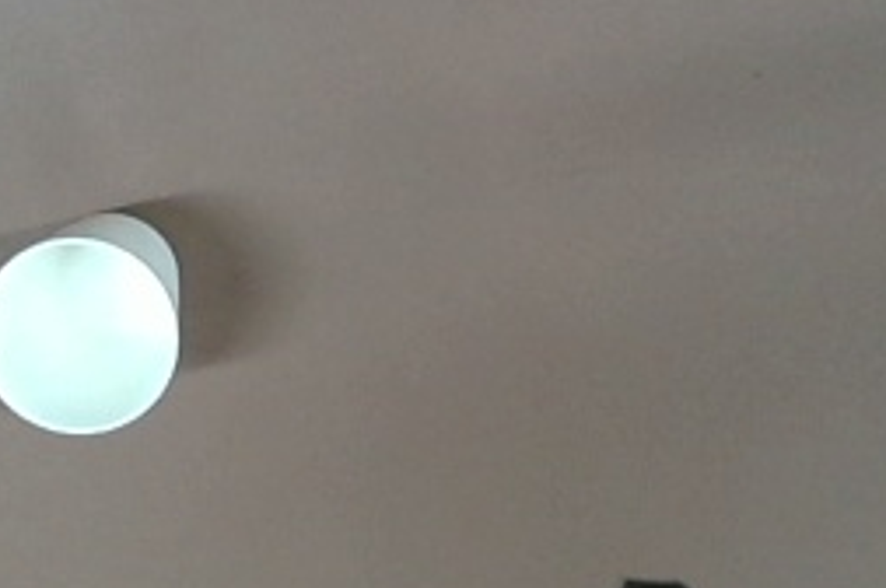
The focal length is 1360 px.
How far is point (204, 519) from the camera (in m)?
0.610
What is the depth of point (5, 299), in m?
0.507
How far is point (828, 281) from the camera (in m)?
0.581
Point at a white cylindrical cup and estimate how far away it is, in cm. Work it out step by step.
Pixel: (75, 327)
Edge pixels: (77, 225), (77, 432)
Size in the image = 432 - 225 = 207 px
True size ~ 7.8 cm
Depth = focal length * true size / size in the image = 1360 * 7.8 / 207 = 51.2 cm
